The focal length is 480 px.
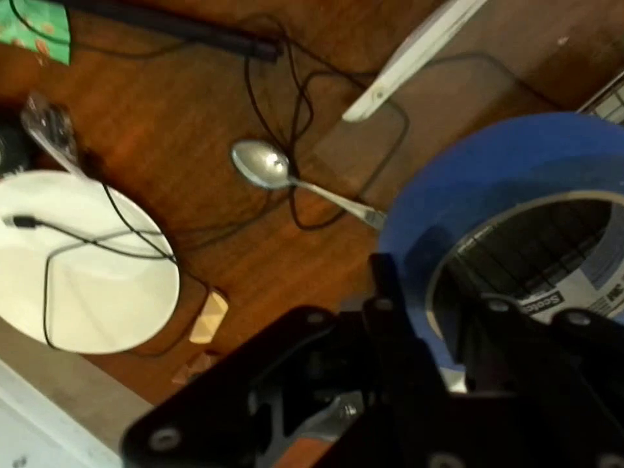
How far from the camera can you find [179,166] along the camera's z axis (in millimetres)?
488

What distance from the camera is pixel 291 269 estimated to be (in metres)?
0.542

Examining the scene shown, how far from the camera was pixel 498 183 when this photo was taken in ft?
0.446

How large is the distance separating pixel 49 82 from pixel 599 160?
18.62 inches

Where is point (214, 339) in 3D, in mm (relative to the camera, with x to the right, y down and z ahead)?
(-121, 131, 591)

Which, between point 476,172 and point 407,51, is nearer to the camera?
point 476,172

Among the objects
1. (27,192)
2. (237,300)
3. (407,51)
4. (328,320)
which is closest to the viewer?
(328,320)

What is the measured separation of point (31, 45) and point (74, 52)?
0.117 feet

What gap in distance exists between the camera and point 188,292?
1.831 ft

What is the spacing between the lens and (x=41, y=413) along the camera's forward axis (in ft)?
4.944

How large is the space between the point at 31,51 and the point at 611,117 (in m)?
0.528

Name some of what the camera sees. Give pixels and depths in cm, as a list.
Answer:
- blue tape roll (509,173): 13.5 cm
- white plate (119,312): 55.3 cm
- spoon (260,164): 48.0 cm

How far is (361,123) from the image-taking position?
1.522 ft

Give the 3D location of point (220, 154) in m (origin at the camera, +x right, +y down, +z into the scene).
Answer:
(-0.091, -0.080, 0.481)

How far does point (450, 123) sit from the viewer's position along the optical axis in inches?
18.20

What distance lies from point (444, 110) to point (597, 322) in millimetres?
371

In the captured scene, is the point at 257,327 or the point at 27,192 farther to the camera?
the point at 257,327

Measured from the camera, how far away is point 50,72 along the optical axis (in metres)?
0.449
